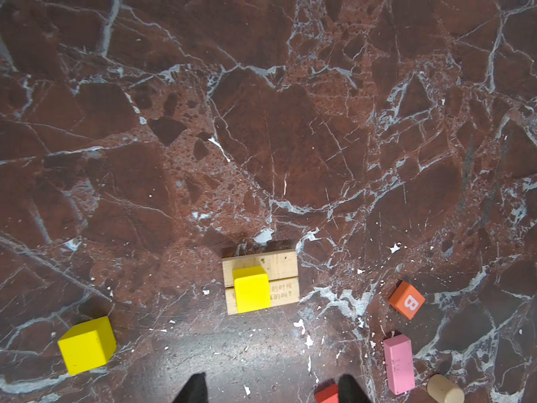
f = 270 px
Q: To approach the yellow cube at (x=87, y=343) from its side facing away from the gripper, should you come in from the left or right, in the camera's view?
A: left
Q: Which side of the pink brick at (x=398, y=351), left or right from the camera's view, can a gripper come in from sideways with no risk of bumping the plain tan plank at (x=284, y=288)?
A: right
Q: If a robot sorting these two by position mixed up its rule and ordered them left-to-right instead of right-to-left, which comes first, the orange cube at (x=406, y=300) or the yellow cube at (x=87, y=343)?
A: the yellow cube
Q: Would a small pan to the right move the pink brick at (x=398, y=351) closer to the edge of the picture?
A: no
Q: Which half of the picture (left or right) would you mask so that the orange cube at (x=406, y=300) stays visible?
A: left
